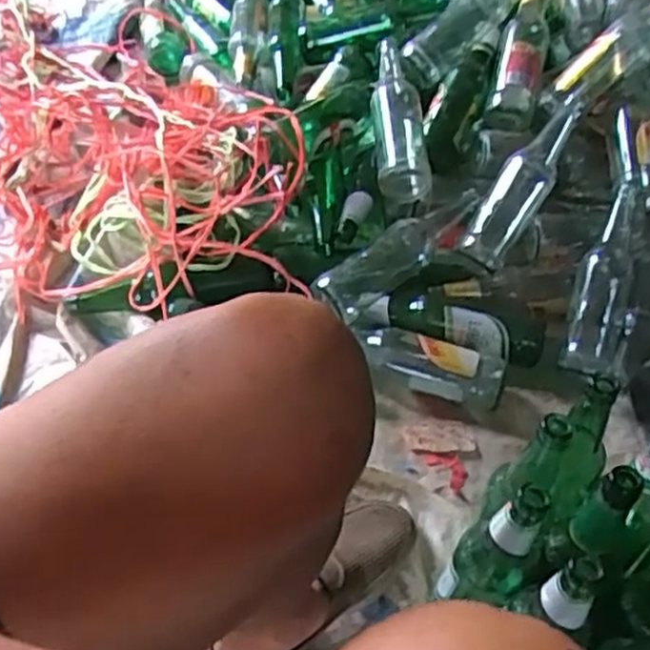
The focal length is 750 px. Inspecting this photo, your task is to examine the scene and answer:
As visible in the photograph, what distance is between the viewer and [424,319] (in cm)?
102.5

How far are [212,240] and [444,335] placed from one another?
0.338 meters

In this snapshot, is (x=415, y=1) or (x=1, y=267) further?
(x=415, y=1)

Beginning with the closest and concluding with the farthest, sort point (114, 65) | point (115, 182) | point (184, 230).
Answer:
point (184, 230)
point (115, 182)
point (114, 65)

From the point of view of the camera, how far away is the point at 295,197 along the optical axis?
3.480 ft

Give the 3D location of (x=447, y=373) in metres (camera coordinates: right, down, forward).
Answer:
(0.156, 0.062, 0.955)

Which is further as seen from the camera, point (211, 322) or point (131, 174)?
point (131, 174)

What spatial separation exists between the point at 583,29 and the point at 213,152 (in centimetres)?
67.1

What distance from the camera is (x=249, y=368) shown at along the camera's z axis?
30.8 centimetres

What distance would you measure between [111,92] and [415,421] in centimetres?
83.9

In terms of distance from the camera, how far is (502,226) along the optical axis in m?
1.062

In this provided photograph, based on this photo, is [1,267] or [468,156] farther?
[468,156]

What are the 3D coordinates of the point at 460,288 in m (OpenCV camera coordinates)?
(0.193, -0.052, 1.071)

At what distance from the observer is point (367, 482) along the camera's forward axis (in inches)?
34.06

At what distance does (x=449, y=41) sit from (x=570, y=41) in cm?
22.9

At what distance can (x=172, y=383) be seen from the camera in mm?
306

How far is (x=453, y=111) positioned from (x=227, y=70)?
1.616ft

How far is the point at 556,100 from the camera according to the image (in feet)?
3.787

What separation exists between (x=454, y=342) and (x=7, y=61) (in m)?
1.058

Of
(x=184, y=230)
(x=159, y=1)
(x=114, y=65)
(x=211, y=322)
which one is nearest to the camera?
(x=211, y=322)

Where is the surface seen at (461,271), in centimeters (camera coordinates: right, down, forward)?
(20.4, -8.0, 112.2)

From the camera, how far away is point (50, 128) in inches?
50.34

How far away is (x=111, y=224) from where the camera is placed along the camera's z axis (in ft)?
3.559
